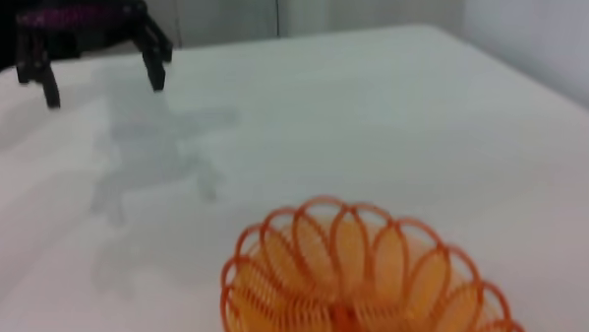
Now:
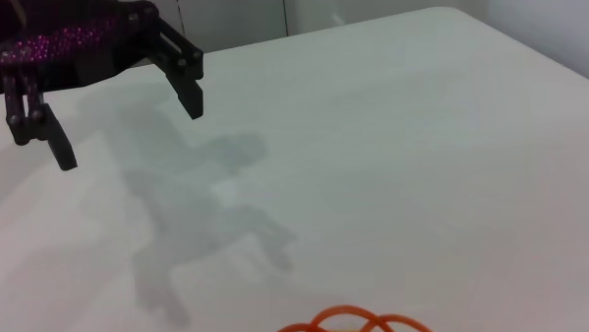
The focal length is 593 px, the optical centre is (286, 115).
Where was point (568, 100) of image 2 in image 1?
[521, 97]
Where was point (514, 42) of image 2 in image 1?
[481, 52]
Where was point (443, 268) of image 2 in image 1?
[404, 203]
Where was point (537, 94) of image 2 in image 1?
[495, 90]
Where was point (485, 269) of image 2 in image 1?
[437, 205]
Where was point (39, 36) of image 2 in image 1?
moved
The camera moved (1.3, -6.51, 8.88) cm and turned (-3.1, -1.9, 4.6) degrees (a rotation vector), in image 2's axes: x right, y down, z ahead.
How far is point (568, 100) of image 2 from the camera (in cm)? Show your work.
Same point in image 1: (521, 97)
Lens distortion: small
Corrected for the turn = (521, 97) rotated by (3.1, 1.9, -4.6) degrees = (541, 44)
Shift in y = 44 - 100 = -56 px
Pixels from centre = 44 - 115 = -71 px
Depth = (focal length * move down - pixels from centre * move ahead) / shift = (593 * (-6.51) - (-71) * 8.88) / (-56) = (-3860.43 - (-630.48)) / (-56) = -3229.95 / (-56) = 57.7 cm
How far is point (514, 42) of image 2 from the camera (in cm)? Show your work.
Same point in image 1: (481, 52)
Lens distortion: small
Corrected for the turn = (481, 52) rotated by (3.1, 1.9, -4.6) degrees = (498, 2)
Shift in y = 2 - 42 = -40 px
Pixels from centre = 2 - 115 = -113 px
Depth = (focal length * move down - pixels from centre * move ahead) / shift = (593 * (-6.51) - (-113) * 8.88) / (-40) = (-3860.43 - (-1003.44)) / (-40) = -2856.99 / (-40) = 71.4 cm
